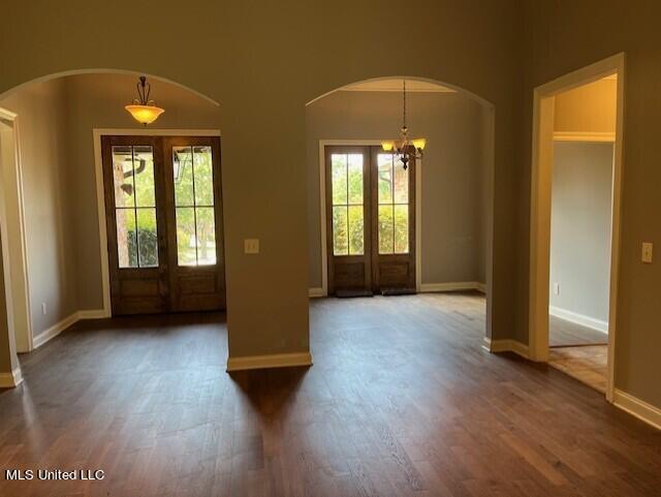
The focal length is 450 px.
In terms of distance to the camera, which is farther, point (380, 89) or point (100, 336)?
point (380, 89)

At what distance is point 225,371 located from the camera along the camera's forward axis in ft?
13.1

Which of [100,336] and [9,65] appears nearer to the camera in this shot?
[9,65]

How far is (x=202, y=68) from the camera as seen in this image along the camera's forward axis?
12.4 feet

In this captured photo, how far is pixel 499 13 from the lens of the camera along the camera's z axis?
4.16 m

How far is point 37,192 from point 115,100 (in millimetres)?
1690

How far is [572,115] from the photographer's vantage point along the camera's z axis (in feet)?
14.6

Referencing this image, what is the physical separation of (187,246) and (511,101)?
177 inches

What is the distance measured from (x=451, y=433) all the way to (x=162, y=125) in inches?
209

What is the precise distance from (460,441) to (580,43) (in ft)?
9.99

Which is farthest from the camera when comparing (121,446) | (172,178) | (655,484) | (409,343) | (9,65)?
(172,178)

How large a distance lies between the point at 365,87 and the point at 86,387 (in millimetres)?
5710

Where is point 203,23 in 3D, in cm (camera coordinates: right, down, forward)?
(-105, -187, 376)

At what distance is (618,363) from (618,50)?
7.11ft

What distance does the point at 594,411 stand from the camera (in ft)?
10.2

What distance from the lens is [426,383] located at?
12.0 feet

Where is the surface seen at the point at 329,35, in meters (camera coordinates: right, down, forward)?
(0.00, -1.85, 3.94)

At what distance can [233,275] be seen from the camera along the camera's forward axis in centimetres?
396

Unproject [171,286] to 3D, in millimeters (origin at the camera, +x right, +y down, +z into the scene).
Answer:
(-2237, 539, 6375)

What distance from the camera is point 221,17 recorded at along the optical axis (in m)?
3.78

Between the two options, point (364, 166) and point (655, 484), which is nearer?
point (655, 484)

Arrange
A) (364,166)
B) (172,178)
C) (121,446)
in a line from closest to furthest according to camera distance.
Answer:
(121,446) < (172,178) < (364,166)

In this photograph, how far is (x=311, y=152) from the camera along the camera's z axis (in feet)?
23.9
